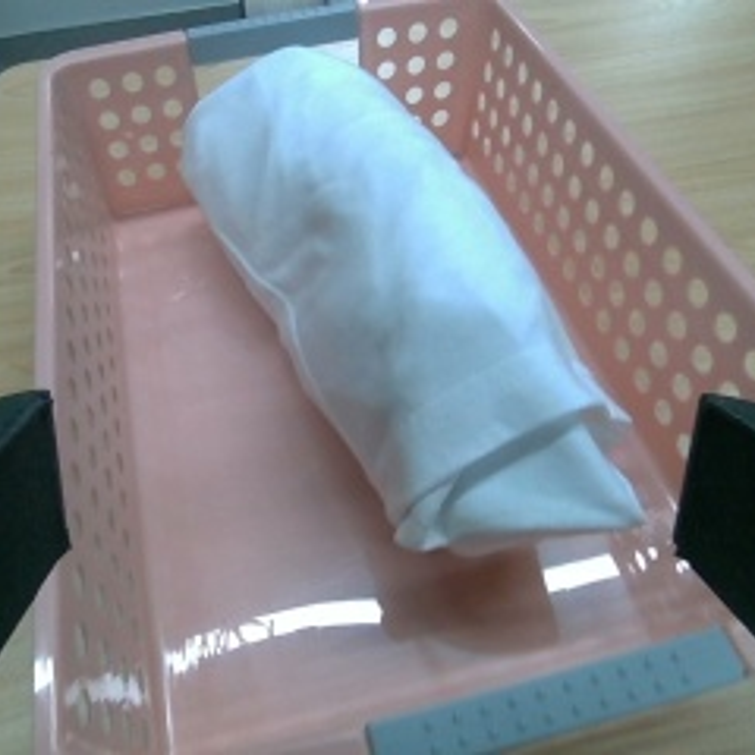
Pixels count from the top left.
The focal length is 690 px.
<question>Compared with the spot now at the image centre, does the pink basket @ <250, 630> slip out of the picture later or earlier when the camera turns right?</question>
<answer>earlier</answer>
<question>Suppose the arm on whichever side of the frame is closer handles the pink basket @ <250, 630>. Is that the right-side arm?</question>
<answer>no</answer>
